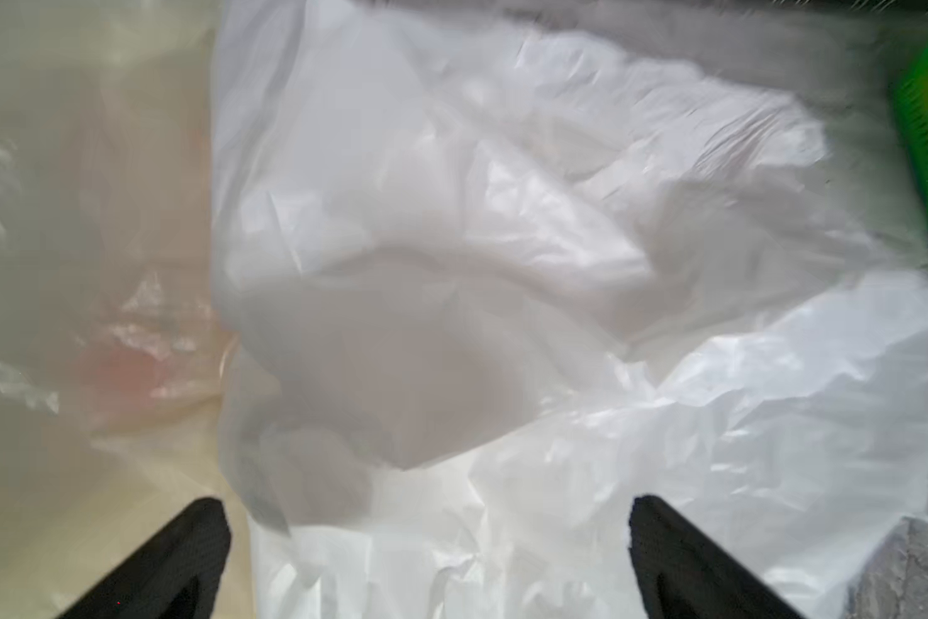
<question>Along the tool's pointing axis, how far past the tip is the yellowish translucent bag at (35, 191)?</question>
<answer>4.8 inches</answer>
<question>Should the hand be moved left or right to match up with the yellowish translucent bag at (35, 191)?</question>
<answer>left</answer>
